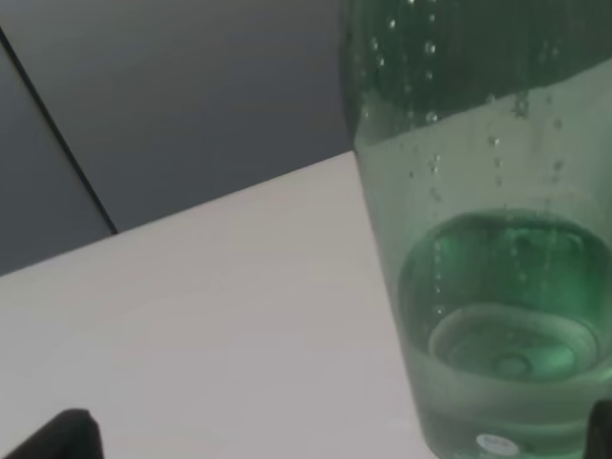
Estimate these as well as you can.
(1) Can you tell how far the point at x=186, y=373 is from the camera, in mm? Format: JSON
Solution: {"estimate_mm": 294}
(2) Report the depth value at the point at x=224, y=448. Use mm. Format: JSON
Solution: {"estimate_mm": 266}
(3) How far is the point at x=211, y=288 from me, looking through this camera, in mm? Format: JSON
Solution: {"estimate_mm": 325}
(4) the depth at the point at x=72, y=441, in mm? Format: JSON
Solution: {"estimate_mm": 106}
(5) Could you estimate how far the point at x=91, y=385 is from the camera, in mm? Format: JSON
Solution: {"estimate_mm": 299}
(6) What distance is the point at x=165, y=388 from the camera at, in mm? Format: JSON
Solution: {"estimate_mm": 291}
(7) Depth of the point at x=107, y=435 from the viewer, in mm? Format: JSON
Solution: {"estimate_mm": 281}
